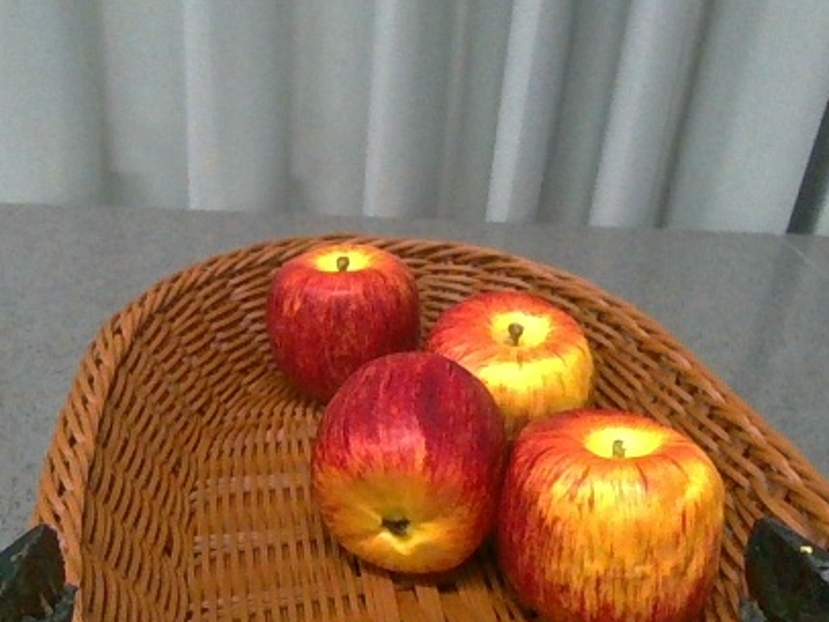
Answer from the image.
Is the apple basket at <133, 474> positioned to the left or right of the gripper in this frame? Left
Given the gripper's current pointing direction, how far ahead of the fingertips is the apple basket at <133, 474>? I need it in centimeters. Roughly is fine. 16 cm
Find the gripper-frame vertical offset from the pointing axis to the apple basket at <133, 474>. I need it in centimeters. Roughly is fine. Down: 11 cm
